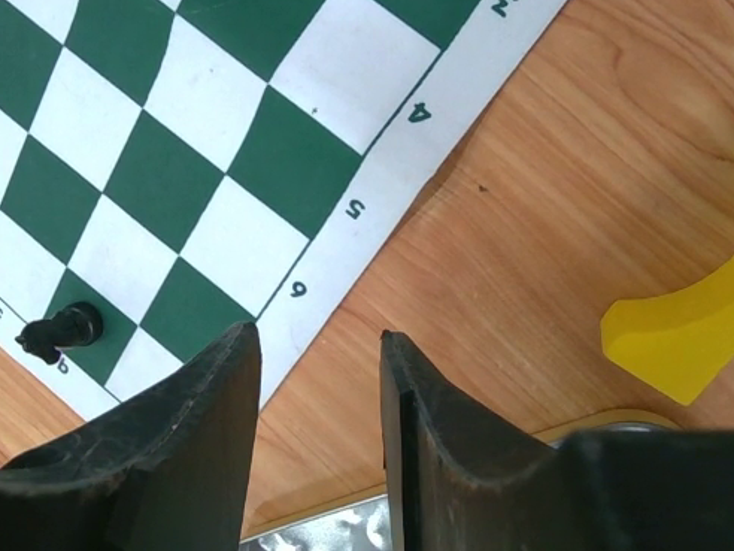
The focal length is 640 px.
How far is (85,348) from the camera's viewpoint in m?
0.256

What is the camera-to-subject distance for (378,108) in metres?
0.189

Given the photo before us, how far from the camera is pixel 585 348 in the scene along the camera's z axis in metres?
0.196

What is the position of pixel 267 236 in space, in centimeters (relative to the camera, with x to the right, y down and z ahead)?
(-3.4, -1.3, 21.5)

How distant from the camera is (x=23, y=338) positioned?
0.224m

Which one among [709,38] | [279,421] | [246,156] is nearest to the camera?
[709,38]

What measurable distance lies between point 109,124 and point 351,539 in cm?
17.5

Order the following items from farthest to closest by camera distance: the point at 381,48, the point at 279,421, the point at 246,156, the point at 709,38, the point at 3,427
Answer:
the point at 3,427
the point at 279,421
the point at 246,156
the point at 381,48
the point at 709,38

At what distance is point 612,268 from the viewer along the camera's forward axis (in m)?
0.186

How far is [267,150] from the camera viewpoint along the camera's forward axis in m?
0.204

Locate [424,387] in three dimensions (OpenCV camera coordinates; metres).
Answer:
(0.009, 0.018, 0.102)

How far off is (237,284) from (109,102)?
0.077 m

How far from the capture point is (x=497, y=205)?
7.48 inches

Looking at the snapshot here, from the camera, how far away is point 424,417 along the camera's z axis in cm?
9.0

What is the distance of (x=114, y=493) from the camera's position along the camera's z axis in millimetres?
58

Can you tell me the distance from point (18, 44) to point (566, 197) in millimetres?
194

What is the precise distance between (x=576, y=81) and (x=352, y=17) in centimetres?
6.5

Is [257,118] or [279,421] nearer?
[257,118]

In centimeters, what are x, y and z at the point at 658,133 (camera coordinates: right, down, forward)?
(7.7, -3.8, 17.2)

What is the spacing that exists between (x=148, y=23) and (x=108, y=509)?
0.185 meters

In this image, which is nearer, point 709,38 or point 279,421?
point 709,38

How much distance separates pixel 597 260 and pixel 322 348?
94 millimetres

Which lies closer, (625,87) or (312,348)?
(625,87)
